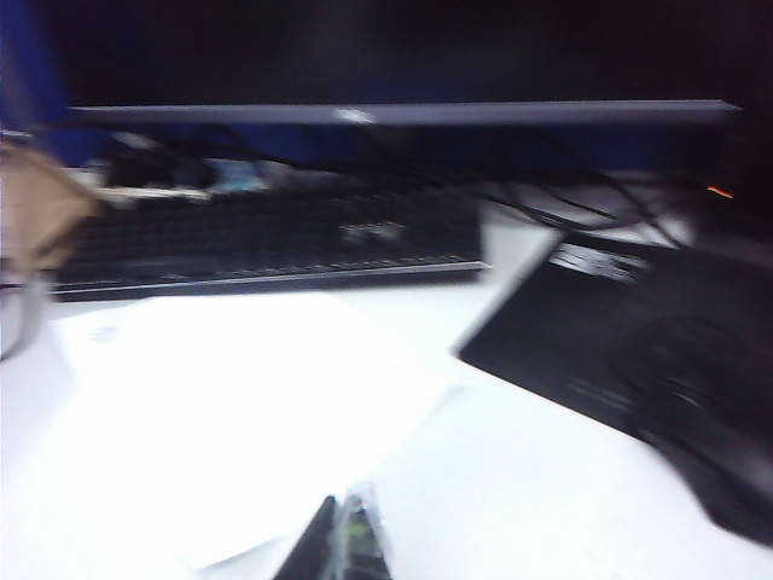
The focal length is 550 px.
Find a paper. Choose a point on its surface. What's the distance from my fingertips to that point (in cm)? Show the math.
Where the fingertips would meet: at (342, 502), depth ≈ 9.6 cm
Paper: at (219, 413), depth ≈ 42.2 cm
Forward = object depth − fingertip depth = 42.2 − 9.6 = 32.6 cm
Right of the fingertips ≈ -12.5 cm
Down from the fingertips ≈ 5.9 cm
Total distance = √(forward² + right² + down²) = √(32.6² + (-12.5)² + 5.9²) = 35.4 cm
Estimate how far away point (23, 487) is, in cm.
38.6
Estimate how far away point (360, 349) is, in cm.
46.1
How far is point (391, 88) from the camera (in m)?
0.48
